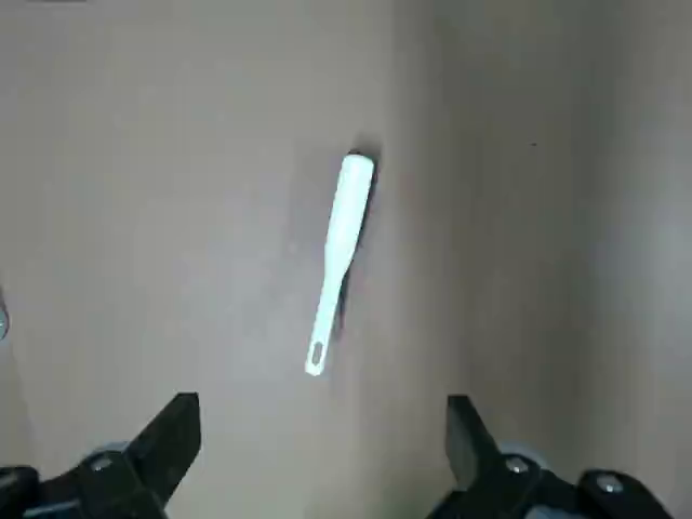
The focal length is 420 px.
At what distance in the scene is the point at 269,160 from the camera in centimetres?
55.2

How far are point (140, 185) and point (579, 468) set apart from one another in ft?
2.485

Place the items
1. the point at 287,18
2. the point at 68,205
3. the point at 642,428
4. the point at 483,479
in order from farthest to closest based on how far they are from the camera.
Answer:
the point at 642,428
the point at 68,205
the point at 287,18
the point at 483,479

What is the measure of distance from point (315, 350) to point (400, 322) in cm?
12.6

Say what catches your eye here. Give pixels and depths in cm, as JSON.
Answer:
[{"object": "brush", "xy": [338, 253], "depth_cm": 53.4}]

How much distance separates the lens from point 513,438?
0.622 meters

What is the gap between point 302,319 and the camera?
1.943ft

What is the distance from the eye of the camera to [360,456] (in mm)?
631

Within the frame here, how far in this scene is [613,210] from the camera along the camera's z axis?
55.7 cm

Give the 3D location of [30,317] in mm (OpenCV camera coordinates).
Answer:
(-456, 75, 598)

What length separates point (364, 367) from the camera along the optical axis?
60.4cm

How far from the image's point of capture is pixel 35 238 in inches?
22.70

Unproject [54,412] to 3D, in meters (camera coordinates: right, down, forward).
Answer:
(-0.441, 0.221, 0.625)

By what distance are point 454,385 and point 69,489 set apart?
1.871 feet

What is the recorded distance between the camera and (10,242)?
1.897ft

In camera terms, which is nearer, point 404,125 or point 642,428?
point 404,125

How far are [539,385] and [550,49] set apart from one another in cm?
45.4

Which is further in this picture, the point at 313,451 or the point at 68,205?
the point at 313,451
